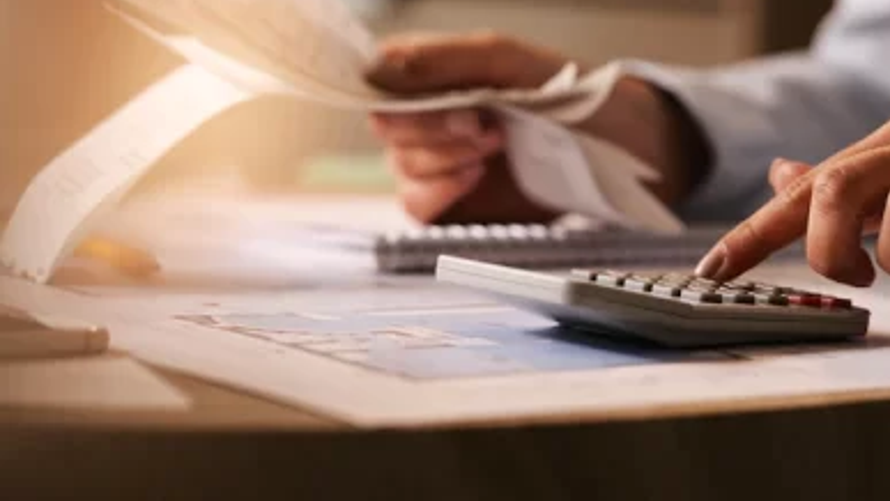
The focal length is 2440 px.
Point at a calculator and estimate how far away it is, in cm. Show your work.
Location: (665, 306)
Opposite edges: (435, 274), (868, 325)
Size in the image = sqrt((868 - 435)**2 + (325 - 274)**2) = 436 px
Physical size ~ 17.0 cm
Depth = focal length * physical size / size in the image = 2440 * 17.0 / 436 = 95.1 cm
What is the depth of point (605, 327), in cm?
96.2
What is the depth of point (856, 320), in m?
0.984
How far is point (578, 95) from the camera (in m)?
1.297
